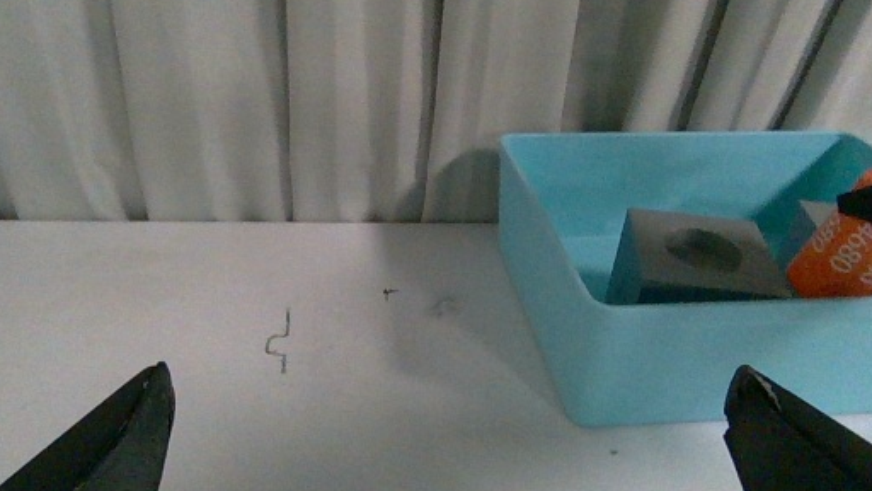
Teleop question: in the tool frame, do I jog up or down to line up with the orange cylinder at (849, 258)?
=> down
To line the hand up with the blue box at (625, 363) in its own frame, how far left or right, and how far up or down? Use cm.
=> right by 13.9 cm / down by 19.7 cm
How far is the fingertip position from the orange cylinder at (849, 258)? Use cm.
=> 40.3 cm
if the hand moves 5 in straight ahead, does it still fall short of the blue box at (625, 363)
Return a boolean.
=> true
